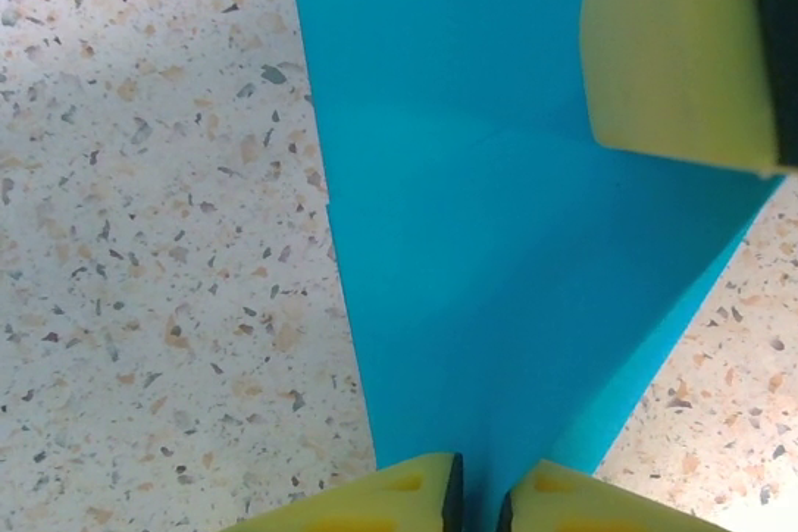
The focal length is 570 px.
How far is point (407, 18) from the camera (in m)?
0.108
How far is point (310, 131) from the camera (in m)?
0.107
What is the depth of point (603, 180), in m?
0.103
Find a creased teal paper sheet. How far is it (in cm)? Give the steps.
Pixel: (526, 265)
Opposite edges: (339, 263), (764, 198)
Apparent size = sqrt((764 - 339)**2 + (263 - 198)**2) = 430 px
Real size ~ 7.8 cm
Depth = focal length * real size / apparent size = 570 * 7.8 / 430 = 10.3 cm
